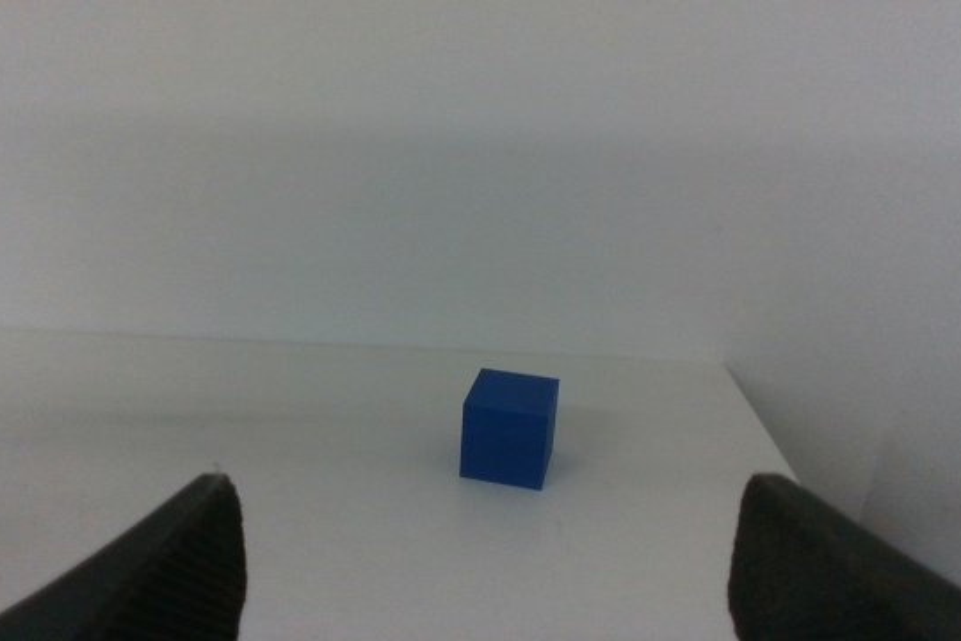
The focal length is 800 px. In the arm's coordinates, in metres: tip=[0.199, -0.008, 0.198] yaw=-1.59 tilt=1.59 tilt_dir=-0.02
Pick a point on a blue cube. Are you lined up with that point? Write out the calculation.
Blue cube: at (511, 428)
Going straight down, the gripper lands: below the image
Gap right in the image ≈ 0.034 m
Gap up in the image ≈ 0.316 m
Image right, in the arm's axes = (cos(yaw), sin(yaw)) = (cos(-1.59), sin(-1.59)) = (-0.019, -1.000)
Image up, in the arm's axes = (-sin(yaw), cos(yaw)) = (1.000, -0.019)
Move = gap right × image right + gap up × image up = 0.034 × (-0.019, -1.000) + 0.316 × (1.000, -0.019) = (0.315, -0.040) m
Goal = tip + move = (0.199, -0.008) + (0.315, -0.040) = (0.514, -0.048) m
Distance to move = √(0.315² + (-0.040)²) = 0.318 m
Lined up (within 0.02 m)? 0.318 ≥ 0.02, so no
